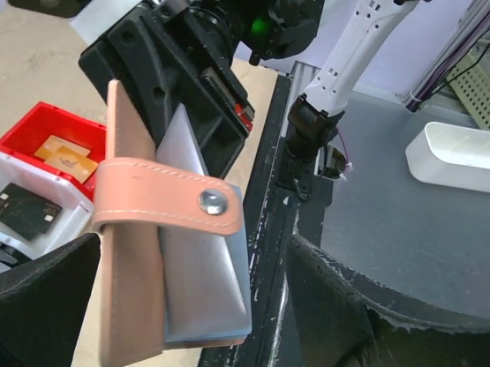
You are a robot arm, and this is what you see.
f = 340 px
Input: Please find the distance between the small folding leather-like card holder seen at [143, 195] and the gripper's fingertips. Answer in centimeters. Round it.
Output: 4 cm
